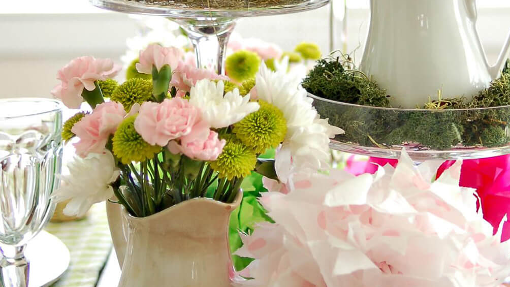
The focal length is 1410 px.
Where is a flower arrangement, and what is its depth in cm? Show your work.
Location: (181, 130)
Endpoints: (64, 137), (337, 130)
Size in the image = √((337 - 64)² + (137 - 130)²) = 273 px
True size ≈ 22.0 cm
Distance = focal length × true size / size in the image = 1410 × 22.0 / 273 = 113.6 cm
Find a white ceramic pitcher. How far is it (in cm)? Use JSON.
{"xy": [427, 35], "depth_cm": 123.9}
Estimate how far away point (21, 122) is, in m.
1.244
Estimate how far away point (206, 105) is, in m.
1.102
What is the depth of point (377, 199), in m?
1.098
